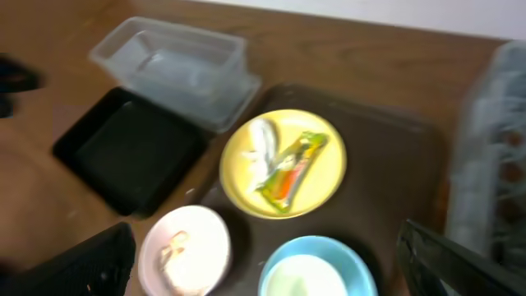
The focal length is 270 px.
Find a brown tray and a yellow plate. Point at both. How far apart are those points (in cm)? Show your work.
Brown tray: pixel (384, 194), depth ~ 36.1 cm
Yellow plate: pixel (292, 122), depth ~ 44.7 cm
Offset across the image ~ 15.5 cm
Depth offset = 44.7 - 36.1 = 8.6 cm
Straight-line distance = sqrt(offset across the image**2 + depth offset**2) = sqrt(15.5**2 + 8.6**2) = 17.7 cm
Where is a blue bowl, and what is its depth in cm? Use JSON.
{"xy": [322, 247], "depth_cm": 31.3}
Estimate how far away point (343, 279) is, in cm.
31.7
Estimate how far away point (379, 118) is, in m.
0.423
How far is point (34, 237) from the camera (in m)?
0.453
